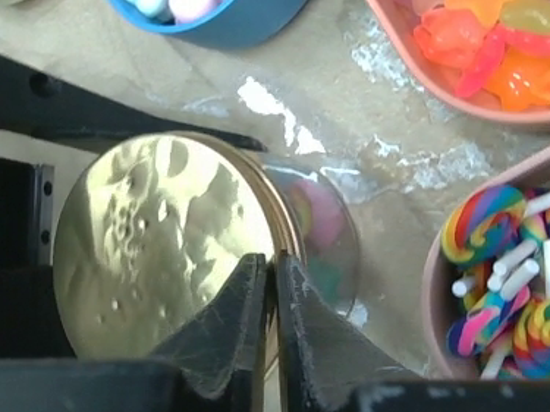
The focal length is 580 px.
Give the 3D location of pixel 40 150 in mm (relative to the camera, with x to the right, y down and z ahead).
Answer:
(-114, -27, 278)

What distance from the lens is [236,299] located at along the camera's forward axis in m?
0.11

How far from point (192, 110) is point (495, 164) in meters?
0.12

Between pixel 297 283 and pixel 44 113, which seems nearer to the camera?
pixel 297 283

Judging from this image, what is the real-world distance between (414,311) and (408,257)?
1.9cm

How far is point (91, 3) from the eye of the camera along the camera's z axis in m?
0.27

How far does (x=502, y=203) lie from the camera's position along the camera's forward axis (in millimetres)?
137

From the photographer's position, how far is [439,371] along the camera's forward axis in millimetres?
194

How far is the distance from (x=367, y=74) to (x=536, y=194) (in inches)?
2.94

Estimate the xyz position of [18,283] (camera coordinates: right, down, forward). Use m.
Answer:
(-0.088, 0.027, 0.197)

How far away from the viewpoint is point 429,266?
0.15m

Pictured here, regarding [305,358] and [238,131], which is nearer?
[305,358]

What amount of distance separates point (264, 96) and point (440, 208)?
0.08m

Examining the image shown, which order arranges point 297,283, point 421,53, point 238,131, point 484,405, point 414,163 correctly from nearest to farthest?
point 484,405 < point 297,283 < point 421,53 < point 414,163 < point 238,131

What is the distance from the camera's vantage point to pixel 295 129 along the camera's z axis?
0.22 meters

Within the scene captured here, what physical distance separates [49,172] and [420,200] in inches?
5.79

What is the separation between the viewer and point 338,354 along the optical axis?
8.5 centimetres

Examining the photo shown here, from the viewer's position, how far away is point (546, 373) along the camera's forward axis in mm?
140

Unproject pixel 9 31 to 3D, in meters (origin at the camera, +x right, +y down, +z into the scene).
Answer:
(-0.136, -0.089, 0.292)

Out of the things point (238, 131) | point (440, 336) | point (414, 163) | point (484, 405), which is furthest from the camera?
point (238, 131)

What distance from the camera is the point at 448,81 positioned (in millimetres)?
174

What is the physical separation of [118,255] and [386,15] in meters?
0.10
